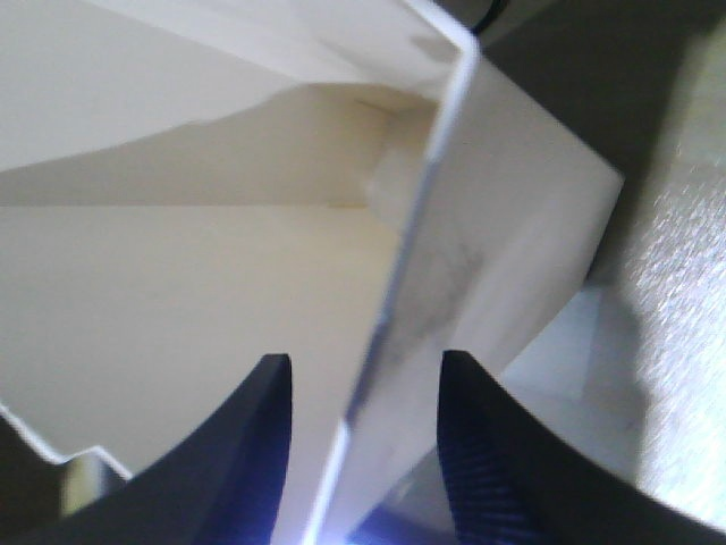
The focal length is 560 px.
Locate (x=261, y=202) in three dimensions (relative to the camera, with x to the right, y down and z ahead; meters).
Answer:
(-0.095, -0.047, 0.511)

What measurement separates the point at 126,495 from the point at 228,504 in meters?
0.012

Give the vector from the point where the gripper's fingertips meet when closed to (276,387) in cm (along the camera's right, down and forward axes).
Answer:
(-1.6, -0.6, -2.1)

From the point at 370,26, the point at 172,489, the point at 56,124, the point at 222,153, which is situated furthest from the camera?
the point at 222,153

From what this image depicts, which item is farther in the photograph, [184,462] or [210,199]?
[210,199]

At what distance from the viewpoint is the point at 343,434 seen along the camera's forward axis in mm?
116

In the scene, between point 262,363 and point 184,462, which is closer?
point 184,462

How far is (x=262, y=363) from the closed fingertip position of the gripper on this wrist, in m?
0.025

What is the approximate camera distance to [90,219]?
371 millimetres

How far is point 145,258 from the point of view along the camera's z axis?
369 mm

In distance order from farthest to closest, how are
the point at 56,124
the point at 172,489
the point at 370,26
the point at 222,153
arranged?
1. the point at 222,153
2. the point at 56,124
3. the point at 370,26
4. the point at 172,489

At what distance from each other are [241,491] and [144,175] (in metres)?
0.369

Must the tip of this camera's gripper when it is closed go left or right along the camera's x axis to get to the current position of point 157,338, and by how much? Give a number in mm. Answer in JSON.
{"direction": "left", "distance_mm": 113}

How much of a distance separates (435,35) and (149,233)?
1.077ft

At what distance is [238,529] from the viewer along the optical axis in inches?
2.89

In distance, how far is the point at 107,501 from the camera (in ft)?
0.217

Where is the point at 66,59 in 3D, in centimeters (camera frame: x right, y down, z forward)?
(-17.3, -11.3, 32.5)

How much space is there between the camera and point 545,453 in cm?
7.9

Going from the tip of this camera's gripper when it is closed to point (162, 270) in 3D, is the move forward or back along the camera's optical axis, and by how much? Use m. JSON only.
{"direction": "forward", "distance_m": 0.245}

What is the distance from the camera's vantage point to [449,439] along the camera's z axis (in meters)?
0.106

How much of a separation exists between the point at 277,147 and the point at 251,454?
441 millimetres

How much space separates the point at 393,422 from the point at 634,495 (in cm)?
7.4

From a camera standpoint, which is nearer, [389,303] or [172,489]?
[172,489]

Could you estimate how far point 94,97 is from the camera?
34.8 centimetres

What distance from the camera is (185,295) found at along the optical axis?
350 mm

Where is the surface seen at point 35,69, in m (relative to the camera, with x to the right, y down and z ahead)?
(-0.185, -0.103, 0.315)

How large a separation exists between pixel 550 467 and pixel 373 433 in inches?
2.25
